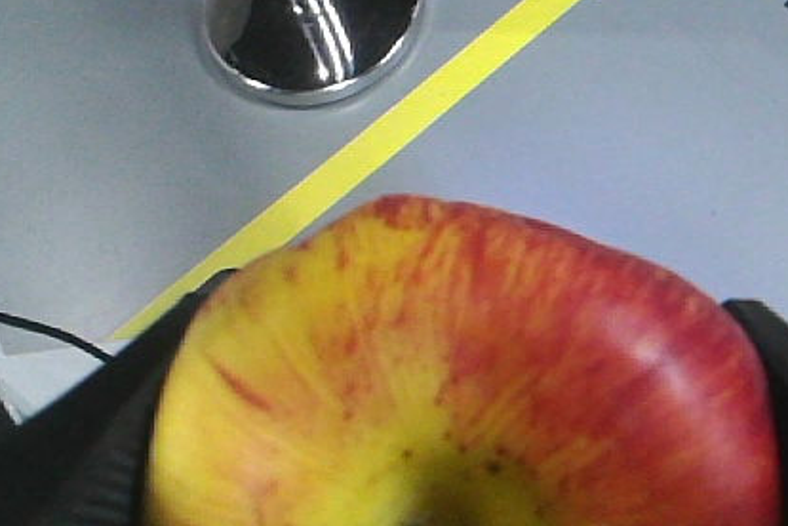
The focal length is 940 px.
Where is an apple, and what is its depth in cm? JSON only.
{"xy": [444, 408], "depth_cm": 9.0}
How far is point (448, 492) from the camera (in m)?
0.09
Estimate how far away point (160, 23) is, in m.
1.34
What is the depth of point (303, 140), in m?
1.25
